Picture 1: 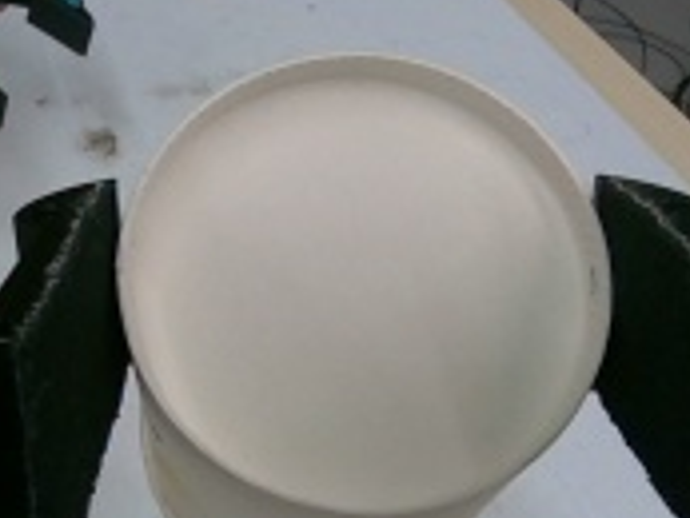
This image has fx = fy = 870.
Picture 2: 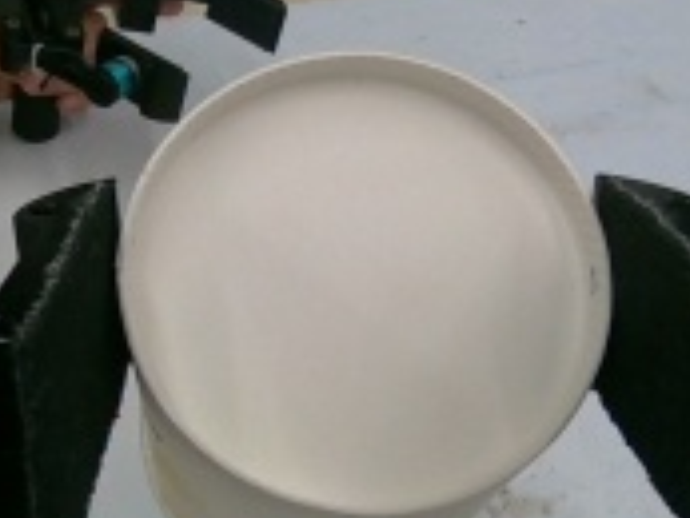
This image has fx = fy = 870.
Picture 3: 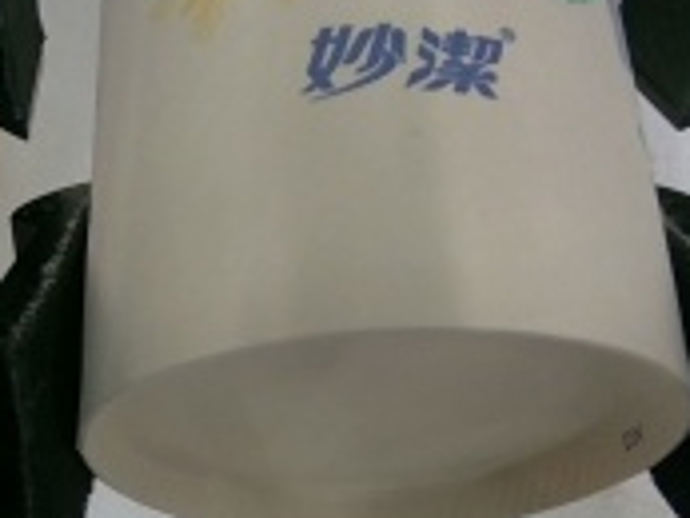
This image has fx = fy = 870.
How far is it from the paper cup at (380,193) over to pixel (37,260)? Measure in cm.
~4.0 cm
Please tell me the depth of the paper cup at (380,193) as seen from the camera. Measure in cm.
~6.8 cm
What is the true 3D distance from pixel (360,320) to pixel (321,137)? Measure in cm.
~1.6 cm
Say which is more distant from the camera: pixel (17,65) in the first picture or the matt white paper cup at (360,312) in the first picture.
Pixel (17,65) in the first picture
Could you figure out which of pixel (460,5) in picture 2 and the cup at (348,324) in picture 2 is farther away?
Pixel (460,5) in picture 2
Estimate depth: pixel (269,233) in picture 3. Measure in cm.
~6.8 cm
